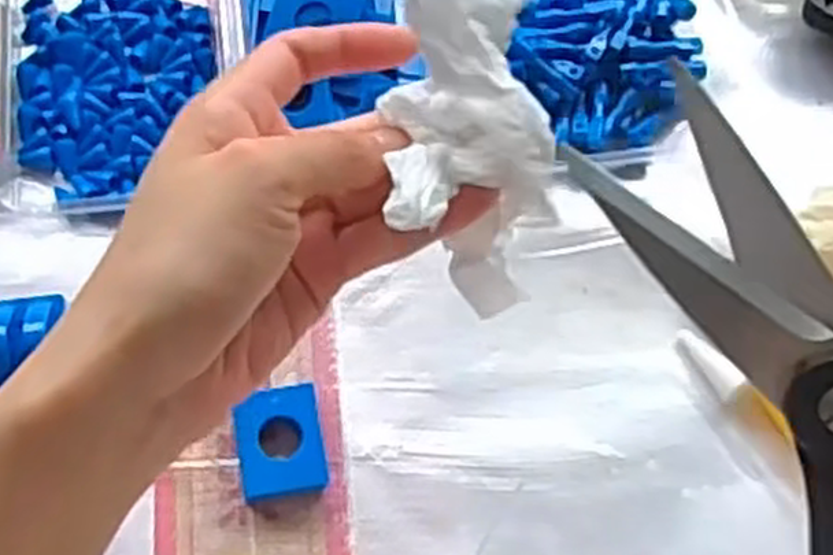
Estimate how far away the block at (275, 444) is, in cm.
42.2
